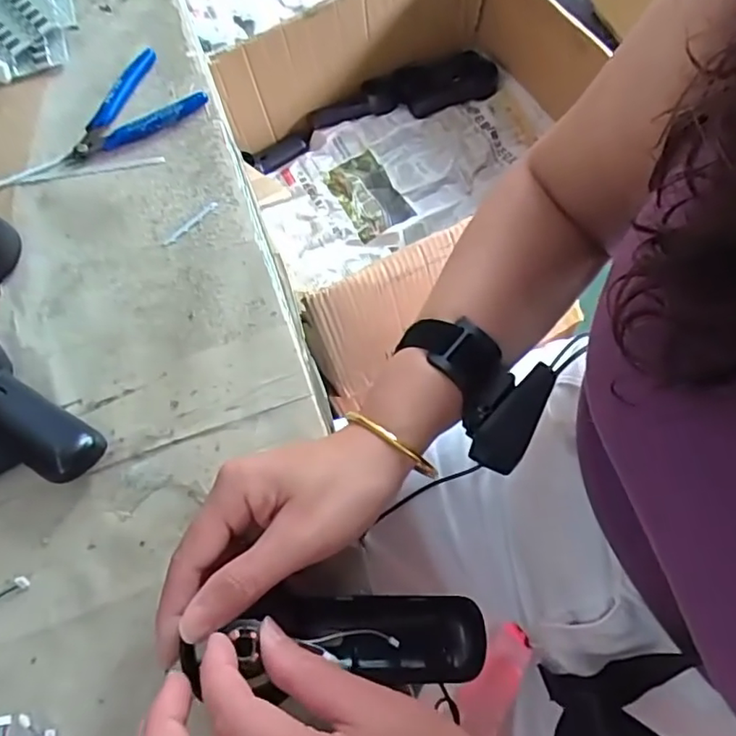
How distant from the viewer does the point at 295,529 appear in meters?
0.276

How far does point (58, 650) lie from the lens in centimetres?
33.9

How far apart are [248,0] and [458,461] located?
0.982m

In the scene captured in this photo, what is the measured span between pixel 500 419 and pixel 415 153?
2.236 feet

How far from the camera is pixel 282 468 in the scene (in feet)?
0.968

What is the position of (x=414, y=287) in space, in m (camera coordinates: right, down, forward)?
(0.054, -0.094, 0.672)

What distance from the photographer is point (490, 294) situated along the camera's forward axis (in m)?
0.346

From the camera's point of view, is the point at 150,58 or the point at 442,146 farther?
the point at 442,146

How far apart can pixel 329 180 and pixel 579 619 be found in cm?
73.5

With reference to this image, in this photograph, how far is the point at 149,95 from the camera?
1.612 feet

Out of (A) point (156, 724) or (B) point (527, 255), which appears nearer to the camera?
(A) point (156, 724)

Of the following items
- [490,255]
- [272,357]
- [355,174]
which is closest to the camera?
[490,255]

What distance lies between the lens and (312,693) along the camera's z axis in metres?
0.243

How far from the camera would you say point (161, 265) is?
0.430 meters

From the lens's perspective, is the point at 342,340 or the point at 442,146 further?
the point at 442,146

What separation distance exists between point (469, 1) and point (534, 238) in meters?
0.711

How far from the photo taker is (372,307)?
0.674 metres

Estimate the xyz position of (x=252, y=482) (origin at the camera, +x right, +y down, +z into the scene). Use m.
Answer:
(-0.058, 0.057, 0.288)

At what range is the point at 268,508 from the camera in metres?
0.288

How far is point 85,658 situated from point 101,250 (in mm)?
282

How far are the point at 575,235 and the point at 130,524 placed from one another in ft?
1.074

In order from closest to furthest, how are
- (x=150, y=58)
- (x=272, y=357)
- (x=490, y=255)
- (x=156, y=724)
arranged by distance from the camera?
(x=156, y=724) → (x=490, y=255) → (x=272, y=357) → (x=150, y=58)

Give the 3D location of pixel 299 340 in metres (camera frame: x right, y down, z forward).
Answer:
(-0.047, -0.019, 0.400)
